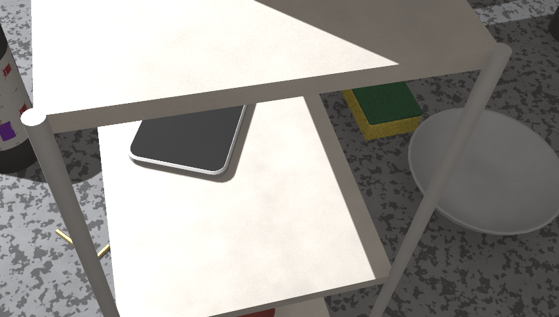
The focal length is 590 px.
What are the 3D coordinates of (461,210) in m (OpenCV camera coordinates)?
(0.207, 0.059, 0.668)

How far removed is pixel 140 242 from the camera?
39.1cm

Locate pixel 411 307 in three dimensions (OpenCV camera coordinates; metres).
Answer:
(0.134, 0.151, 0.596)

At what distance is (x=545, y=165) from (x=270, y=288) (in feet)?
1.46

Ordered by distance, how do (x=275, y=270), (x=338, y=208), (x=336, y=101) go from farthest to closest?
(x=336, y=101) → (x=338, y=208) → (x=275, y=270)

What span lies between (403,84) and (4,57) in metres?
0.46

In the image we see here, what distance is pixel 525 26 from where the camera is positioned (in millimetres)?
890

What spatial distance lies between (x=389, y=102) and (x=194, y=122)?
1.127 feet

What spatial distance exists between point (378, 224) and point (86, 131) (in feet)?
1.19

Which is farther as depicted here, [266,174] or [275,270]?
[266,174]

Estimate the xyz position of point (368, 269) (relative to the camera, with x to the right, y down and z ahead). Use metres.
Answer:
(0.059, 0.073, 0.390)

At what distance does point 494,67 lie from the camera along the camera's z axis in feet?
0.78

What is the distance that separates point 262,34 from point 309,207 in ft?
0.67

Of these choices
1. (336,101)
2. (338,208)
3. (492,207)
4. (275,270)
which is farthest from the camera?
(336,101)

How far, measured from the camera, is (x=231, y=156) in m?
0.44

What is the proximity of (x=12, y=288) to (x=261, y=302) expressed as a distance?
0.33 metres

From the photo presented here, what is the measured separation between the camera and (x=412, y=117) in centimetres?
71.7

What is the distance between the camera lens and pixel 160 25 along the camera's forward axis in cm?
23.1

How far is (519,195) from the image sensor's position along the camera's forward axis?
0.68 metres

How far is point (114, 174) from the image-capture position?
423mm

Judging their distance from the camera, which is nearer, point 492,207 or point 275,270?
point 275,270

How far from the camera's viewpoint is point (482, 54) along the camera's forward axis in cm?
23.4

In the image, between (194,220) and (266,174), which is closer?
(194,220)
